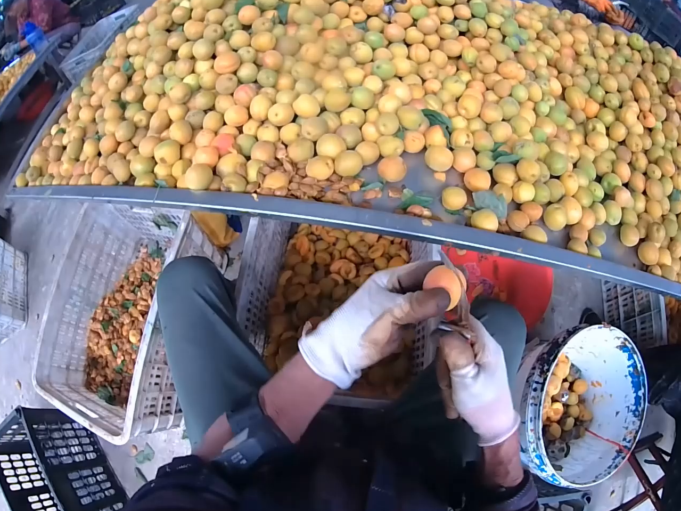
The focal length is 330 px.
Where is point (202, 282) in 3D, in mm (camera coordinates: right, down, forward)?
(-179, 33, 399)

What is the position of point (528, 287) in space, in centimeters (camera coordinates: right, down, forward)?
(50.1, 7.8, 76.8)

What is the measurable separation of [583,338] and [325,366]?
605 millimetres

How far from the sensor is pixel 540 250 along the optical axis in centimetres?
39.2

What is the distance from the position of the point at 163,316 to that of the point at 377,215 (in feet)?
1.042

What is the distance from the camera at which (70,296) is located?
641 millimetres

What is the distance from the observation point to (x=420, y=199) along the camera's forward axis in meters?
0.479

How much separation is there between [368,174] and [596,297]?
90.3 cm

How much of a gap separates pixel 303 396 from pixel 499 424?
0.609 ft

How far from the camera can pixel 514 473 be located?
23.7cm

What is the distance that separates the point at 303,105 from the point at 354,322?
0.377m

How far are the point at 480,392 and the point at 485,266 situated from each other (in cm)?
69.6

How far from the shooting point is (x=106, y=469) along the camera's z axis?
2.099ft

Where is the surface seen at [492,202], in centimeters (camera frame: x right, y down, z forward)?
(22.0, -8.0, 43.4)

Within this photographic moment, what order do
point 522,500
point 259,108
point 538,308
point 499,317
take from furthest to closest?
point 538,308 → point 259,108 → point 499,317 → point 522,500

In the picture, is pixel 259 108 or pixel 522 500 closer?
pixel 522 500

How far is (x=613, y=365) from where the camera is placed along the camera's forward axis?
19.42 inches

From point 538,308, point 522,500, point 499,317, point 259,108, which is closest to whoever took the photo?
point 522,500

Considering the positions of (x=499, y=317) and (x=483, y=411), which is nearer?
(x=483, y=411)

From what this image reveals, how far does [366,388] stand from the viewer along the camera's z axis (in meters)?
0.627

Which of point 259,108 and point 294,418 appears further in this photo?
point 259,108

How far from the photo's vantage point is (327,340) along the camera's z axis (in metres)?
0.276

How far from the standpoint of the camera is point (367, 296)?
0.924 feet
